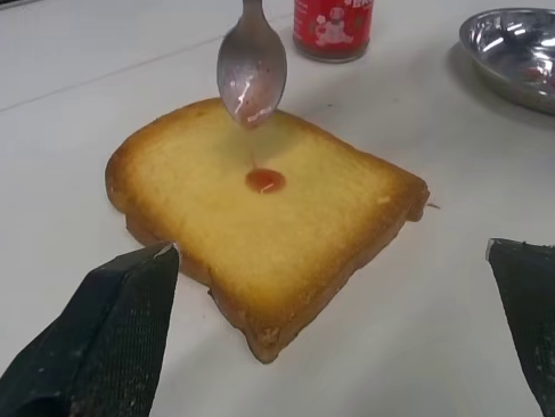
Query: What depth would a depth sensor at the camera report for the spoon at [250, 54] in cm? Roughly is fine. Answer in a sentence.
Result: Measured from the camera, the spoon at [250, 54] is 18 centimeters away.
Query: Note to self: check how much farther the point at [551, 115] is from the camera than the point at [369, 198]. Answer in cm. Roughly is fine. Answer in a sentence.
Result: The depth of the point at [551, 115] exceeds that of the point at [369, 198] by 8 centimeters.
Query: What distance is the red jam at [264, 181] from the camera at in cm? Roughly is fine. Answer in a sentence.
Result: The red jam at [264, 181] is at a depth of 21 centimeters.
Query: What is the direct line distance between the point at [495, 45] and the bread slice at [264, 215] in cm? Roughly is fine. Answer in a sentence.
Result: The distance from the point at [495, 45] to the bread slice at [264, 215] is 26 centimeters.
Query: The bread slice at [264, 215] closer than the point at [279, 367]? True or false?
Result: False.
